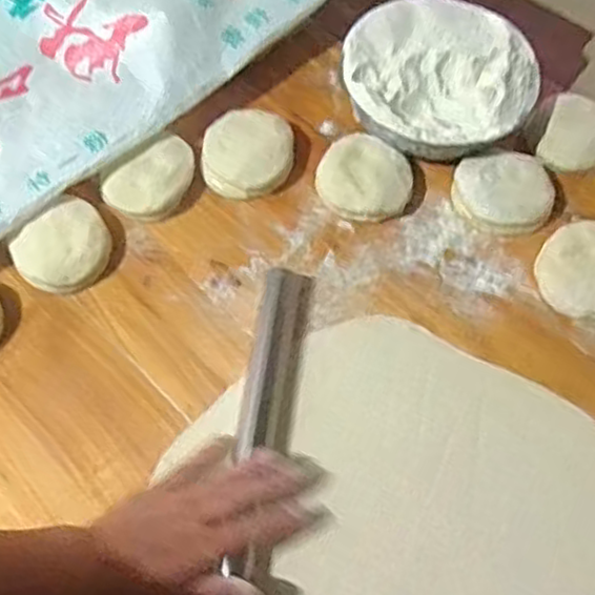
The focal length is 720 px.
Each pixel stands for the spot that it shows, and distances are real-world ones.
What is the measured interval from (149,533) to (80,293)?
0.838 ft

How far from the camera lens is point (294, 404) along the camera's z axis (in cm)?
66.2

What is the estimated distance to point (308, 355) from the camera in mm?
685

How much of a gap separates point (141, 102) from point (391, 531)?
480 mm

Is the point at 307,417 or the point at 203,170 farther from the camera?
the point at 203,170

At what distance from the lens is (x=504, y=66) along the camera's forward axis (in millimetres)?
764

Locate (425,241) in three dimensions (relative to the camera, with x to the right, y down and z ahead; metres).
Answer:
(0.128, -0.059, 0.750)

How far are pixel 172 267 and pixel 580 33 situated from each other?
1.676 m

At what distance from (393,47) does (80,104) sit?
341mm

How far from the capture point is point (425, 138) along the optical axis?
724mm

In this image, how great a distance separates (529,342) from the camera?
70.7cm

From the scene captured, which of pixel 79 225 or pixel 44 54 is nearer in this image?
pixel 79 225

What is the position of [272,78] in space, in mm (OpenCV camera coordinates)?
(-31, -266, 861)

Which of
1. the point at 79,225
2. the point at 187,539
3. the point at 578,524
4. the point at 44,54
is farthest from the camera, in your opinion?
the point at 44,54

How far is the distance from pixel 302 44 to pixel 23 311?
1.581ft

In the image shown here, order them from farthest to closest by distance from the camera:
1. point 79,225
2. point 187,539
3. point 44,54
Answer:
point 44,54 > point 79,225 > point 187,539

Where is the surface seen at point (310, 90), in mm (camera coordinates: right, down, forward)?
(14, -241, 833)

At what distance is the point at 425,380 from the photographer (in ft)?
2.266

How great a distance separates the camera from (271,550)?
1.980 feet

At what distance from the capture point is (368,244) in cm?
74.4

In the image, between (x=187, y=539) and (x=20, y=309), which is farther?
(x=20, y=309)

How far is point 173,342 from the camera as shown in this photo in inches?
27.09

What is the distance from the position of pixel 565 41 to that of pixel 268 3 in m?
1.428
